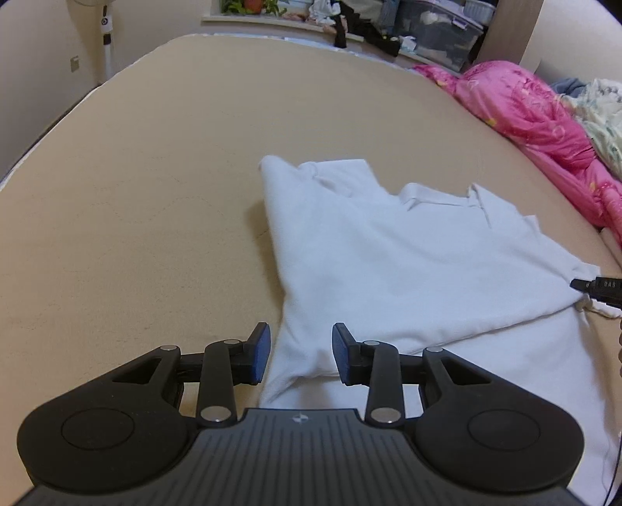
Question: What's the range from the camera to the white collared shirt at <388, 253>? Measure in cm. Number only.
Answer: 24.7

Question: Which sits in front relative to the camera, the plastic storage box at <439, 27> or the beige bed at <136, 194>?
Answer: beige bed

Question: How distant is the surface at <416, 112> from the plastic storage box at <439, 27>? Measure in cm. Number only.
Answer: 154.1

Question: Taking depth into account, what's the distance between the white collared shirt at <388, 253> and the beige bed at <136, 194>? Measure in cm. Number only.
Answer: 24.9

